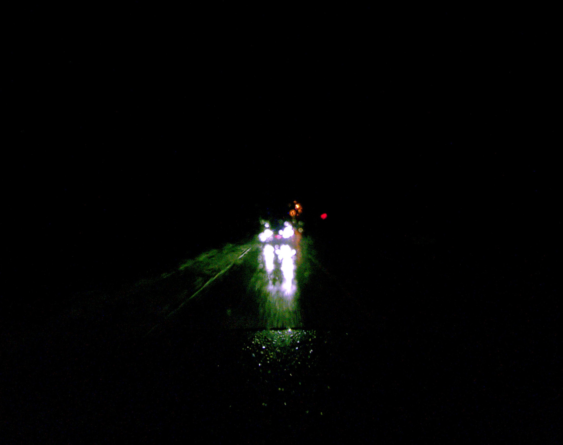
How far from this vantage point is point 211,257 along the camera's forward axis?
9.41 m

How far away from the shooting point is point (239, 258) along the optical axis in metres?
9.43

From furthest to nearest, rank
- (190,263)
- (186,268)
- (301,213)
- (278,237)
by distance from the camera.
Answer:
(301,213) → (278,237) → (190,263) → (186,268)

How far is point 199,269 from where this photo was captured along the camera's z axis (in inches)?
272

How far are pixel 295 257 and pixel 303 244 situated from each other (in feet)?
20.1

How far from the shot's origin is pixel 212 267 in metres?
7.43

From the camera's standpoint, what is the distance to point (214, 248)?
11.8m

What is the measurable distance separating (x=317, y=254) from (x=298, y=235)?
16138 millimetres

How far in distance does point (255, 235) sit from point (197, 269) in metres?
18.0

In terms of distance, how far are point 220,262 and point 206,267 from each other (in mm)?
1071

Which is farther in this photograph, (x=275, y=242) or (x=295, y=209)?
(x=295, y=209)

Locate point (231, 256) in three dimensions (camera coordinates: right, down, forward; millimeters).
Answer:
(-2455, 1654, 9855)

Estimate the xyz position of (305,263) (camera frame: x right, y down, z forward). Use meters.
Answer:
(0.98, 1.68, 8.31)

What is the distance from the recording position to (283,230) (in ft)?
60.1

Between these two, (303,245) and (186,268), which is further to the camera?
(303,245)

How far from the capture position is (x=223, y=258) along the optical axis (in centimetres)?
933

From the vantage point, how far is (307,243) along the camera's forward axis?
16990 millimetres

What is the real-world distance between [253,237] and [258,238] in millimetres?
1195

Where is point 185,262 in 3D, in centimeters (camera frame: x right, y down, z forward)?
(-363, 152, 760)

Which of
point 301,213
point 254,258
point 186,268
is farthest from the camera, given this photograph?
point 301,213

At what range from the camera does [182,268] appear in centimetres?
689

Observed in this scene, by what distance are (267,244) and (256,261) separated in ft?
24.4
